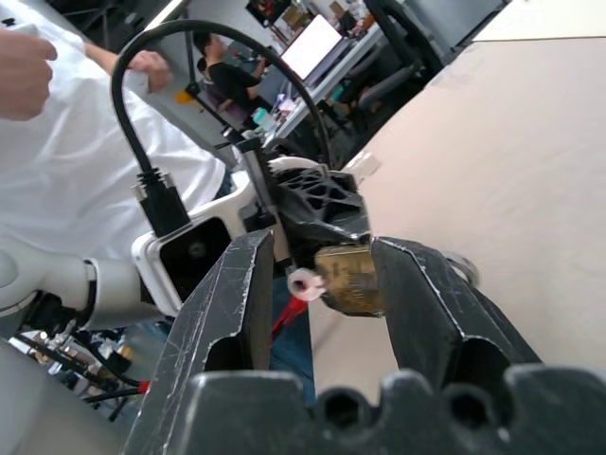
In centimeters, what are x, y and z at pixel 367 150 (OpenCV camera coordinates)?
(11.3, -12.6, 62.6)

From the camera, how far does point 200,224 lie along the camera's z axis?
0.20 m

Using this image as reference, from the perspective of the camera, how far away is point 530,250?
0.24m

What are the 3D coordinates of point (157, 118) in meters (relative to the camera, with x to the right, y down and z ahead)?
(-0.261, -0.197, 0.688)

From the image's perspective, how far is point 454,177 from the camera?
369 millimetres

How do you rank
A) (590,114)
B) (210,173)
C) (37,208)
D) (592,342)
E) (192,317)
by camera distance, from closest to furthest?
1. (192,317)
2. (592,342)
3. (590,114)
4. (37,208)
5. (210,173)

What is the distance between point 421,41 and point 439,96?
81.0 centimetres

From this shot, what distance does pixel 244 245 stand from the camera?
8.3 centimetres

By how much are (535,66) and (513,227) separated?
0.23 m

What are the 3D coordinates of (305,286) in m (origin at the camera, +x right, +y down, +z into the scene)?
(0.003, 0.029, 0.181)

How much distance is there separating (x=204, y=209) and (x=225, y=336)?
0.480 ft

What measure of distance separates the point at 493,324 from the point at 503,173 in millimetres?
295

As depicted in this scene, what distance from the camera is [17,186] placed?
53.4 cm

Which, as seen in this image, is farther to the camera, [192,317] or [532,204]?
[532,204]

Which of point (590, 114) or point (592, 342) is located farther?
point (590, 114)

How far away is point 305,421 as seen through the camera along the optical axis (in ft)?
0.14

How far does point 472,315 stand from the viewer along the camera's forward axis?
64 mm

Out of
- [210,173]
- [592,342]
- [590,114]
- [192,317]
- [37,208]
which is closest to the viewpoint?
[192,317]

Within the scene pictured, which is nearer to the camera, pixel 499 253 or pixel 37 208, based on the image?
pixel 499 253

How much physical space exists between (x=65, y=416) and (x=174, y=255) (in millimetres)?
152

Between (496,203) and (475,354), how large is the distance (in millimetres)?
271

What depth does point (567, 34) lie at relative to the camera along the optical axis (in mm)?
385

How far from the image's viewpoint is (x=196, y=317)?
64 millimetres
